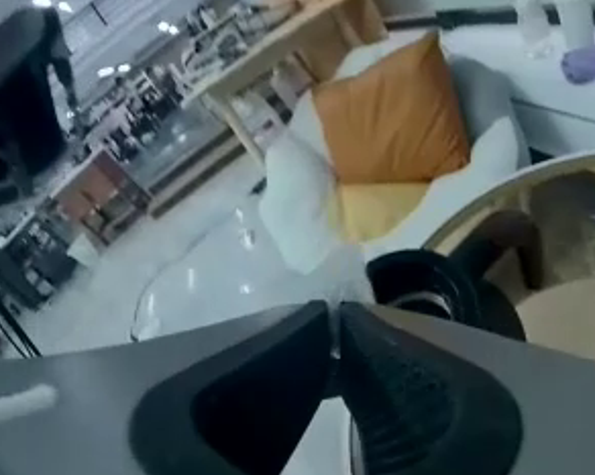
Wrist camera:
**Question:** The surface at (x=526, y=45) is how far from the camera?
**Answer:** 0.578 metres.

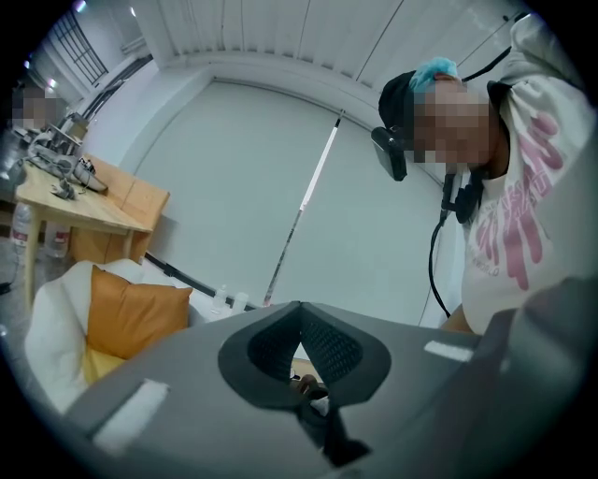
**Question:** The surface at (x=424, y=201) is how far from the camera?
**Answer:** 1.384 metres.

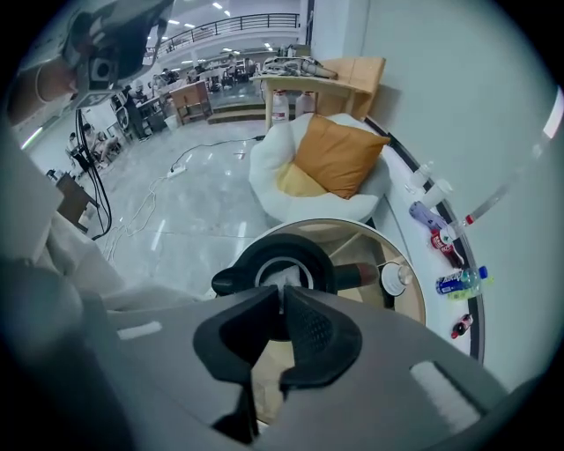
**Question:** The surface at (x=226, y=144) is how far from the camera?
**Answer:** 1.446 metres.

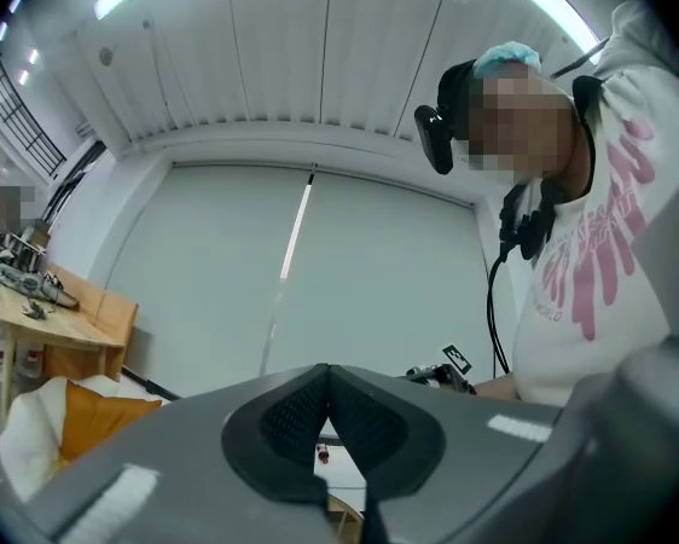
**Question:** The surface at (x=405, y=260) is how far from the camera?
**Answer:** 1.395 metres.

